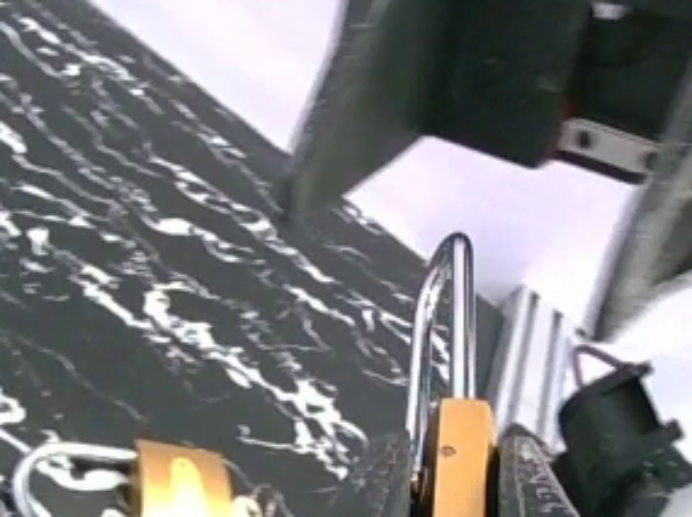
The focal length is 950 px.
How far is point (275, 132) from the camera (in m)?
0.80
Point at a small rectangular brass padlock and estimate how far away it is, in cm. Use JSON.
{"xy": [185, 515], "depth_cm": 48.0}
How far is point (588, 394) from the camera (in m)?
0.61
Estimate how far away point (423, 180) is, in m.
0.86
